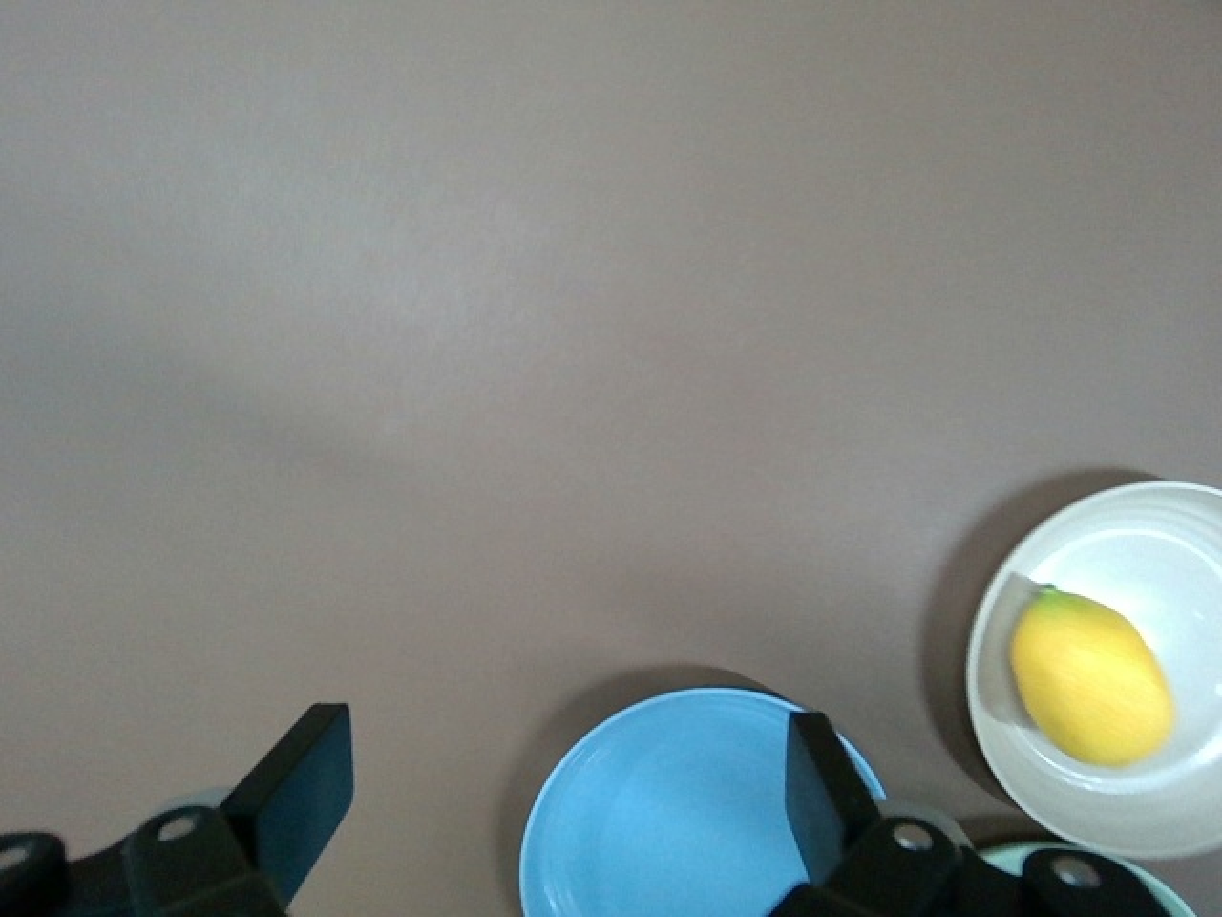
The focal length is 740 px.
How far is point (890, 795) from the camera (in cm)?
40.5
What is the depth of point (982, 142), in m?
0.386
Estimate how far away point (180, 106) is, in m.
0.376
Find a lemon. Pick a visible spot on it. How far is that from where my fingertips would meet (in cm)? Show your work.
Where the fingertips would meet: at (570, 746), depth ≈ 16.4 cm
Lemon: at (1091, 677), depth ≈ 35.0 cm
Forward = object depth − fingertip depth = 35.0 − 16.4 = 18.6 cm
Right of the fingertips ≈ 23.7 cm
Down from the fingertips ≈ 3.8 cm
Straight-line distance = √(forward² + right² + down²) = √(18.6² + 23.7² + 3.8²) = 30.4 cm
